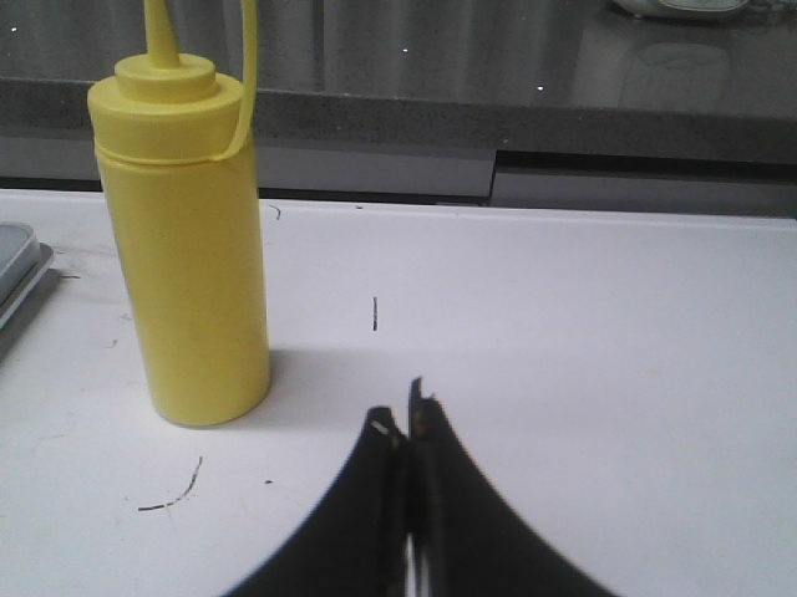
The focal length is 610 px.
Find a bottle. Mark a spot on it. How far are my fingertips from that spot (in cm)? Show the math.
Where the fingertips would meet: at (410, 452), depth ≈ 11.7 cm
Bottle: at (169, 118), depth ≈ 23.1 cm
Ahead = object depth - fingertip depth = 23.1 - 11.7 = 11.4 cm
Right of the fingertips ≈ -8.7 cm
Down from the fingertips ≈ -9.4 cm
Distance = √(ahead² + right² + down²) = √(11.4² + (-8.7)² + (-9.4)²) = 17.1 cm
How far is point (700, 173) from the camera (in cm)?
53.6
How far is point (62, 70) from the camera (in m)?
0.486
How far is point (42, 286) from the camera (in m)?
0.403
